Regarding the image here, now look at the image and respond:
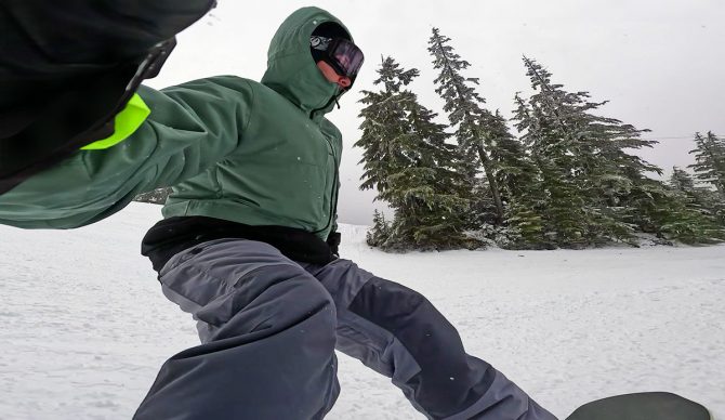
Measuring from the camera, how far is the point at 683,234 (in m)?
17.7

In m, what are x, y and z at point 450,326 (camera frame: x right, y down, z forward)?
(0.44, 0.58, 1.85)

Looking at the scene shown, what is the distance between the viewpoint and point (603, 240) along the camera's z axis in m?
17.4

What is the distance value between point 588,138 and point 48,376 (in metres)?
24.0

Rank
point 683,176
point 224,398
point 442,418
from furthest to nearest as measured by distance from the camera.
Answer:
point 683,176
point 442,418
point 224,398

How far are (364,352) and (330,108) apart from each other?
141 centimetres

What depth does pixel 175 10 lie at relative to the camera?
0.46 meters

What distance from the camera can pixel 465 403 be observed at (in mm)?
1632

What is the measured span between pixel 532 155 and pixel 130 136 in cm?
2194

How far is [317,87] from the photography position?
6.56 ft

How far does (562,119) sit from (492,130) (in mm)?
4991

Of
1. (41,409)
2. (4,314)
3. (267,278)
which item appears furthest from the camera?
(4,314)

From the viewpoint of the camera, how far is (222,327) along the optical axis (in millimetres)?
987

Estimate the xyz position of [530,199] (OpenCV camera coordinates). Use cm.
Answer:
(838, -51, 1852)

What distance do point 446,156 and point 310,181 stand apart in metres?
18.5

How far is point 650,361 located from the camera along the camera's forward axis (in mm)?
3492

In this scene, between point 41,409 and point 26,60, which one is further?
point 41,409

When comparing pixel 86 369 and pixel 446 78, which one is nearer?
pixel 86 369

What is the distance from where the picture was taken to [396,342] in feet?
5.80

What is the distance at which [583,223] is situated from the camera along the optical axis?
17281 mm

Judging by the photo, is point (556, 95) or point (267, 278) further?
point (556, 95)

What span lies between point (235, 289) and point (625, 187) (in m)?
22.1

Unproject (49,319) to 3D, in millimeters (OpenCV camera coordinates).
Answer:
(-3195, 1120, 3789)
